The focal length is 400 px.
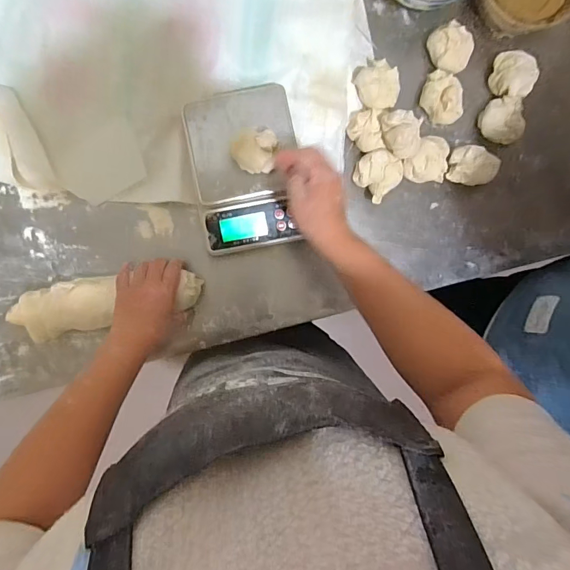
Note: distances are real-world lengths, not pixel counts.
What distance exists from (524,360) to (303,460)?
460mm

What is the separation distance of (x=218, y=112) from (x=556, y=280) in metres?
0.534

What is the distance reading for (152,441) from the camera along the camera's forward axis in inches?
10.60

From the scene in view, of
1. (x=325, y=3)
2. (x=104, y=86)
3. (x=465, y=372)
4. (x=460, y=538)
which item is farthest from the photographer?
(x=325, y=3)

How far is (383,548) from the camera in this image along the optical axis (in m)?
0.206

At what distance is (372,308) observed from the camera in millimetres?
422

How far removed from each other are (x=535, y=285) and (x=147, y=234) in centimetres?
58.0

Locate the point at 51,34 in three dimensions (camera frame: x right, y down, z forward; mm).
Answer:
(-297, -318, 454)

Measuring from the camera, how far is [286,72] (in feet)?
1.801

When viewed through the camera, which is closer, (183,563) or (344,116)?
(183,563)

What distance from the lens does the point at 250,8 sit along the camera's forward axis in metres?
0.546

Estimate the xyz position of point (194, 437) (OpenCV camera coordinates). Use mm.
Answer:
(-58, 93, 253)

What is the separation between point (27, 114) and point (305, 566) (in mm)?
567

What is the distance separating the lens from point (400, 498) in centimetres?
22.0

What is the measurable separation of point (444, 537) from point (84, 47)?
59.4 cm

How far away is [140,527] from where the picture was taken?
8.85 inches

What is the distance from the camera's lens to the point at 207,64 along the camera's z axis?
20.05 inches

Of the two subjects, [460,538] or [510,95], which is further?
[510,95]

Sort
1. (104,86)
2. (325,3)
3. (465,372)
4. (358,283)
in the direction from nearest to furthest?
(465,372) < (358,283) < (104,86) < (325,3)

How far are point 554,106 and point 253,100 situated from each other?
0.474m

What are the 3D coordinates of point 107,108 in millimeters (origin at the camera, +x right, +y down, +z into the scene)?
(-241, -240, 502)

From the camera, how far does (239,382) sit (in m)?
0.351
